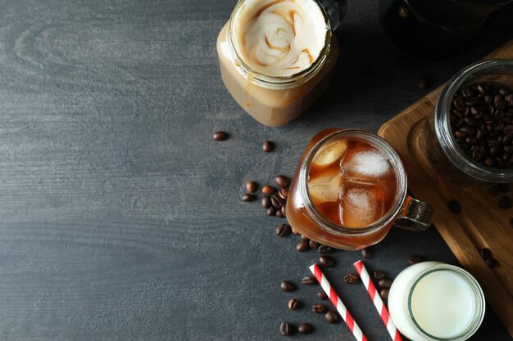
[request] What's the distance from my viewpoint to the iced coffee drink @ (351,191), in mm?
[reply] 577
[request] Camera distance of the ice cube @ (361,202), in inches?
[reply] 22.6
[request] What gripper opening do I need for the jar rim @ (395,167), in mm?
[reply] 71
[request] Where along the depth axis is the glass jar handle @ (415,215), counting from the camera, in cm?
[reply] 59.0
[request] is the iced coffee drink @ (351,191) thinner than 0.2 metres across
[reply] yes
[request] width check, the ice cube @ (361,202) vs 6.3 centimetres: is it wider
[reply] no
